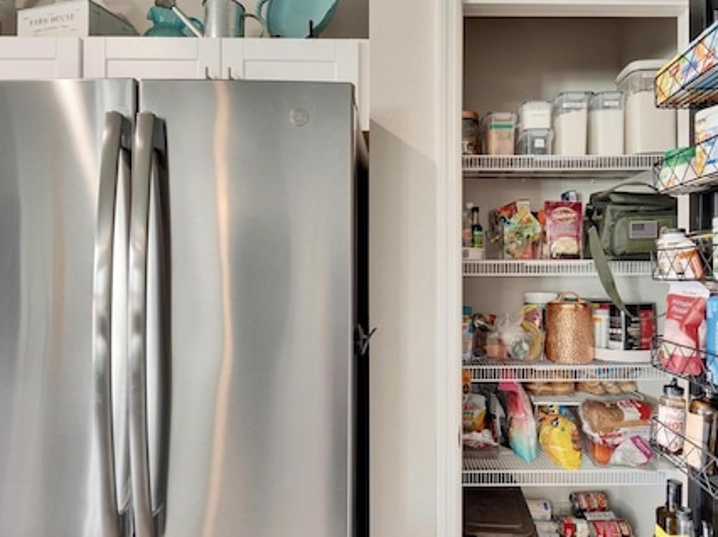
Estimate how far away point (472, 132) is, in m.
1.449
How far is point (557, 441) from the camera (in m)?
1.392
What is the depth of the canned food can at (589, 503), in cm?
164.6
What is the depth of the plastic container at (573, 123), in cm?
140.8
